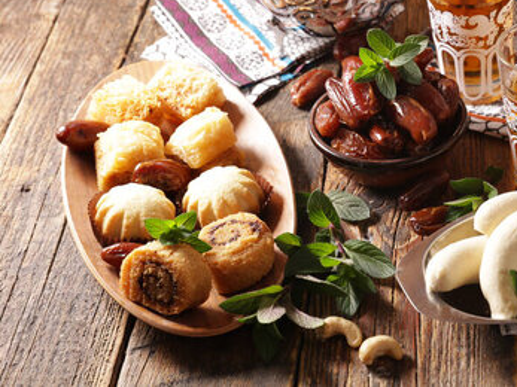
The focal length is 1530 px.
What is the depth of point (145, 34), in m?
1.215
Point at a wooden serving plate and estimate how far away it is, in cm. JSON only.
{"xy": [255, 160], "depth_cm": 102.6}
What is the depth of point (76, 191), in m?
0.997
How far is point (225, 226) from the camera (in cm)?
92.3
